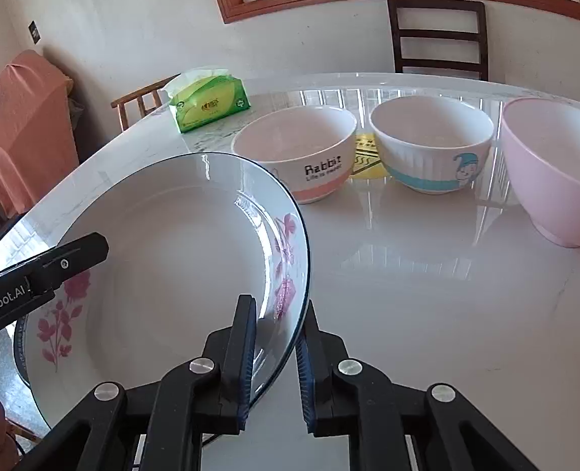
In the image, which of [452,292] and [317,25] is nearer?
[452,292]

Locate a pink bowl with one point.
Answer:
(577, 172)

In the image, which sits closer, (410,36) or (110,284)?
(110,284)

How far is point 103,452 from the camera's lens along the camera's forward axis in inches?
1.72

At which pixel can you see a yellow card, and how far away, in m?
(368, 157), 0.320 m

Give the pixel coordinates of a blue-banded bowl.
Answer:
(431, 147)

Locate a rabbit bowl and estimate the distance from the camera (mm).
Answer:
(300, 147), 314 mm

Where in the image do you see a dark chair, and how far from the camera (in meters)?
(438, 36), 0.804 meters

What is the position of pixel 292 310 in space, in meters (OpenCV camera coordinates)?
(0.001, 0.027, 0.111)

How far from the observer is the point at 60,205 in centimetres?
43.6

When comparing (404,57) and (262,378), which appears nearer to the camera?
(262,378)

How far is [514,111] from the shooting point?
196 mm

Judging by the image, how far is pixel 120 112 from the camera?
133.8cm

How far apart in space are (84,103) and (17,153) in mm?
674

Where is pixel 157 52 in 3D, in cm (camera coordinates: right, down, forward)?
(-68.6, -95.9, 131.7)

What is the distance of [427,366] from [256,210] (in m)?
0.13

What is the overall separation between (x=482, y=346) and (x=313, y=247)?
0.479 feet

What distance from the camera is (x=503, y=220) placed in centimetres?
21.5

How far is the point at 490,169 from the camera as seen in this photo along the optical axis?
0.866 feet

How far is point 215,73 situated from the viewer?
489mm

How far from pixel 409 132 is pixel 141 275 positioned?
270mm

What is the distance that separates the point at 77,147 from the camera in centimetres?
226.9
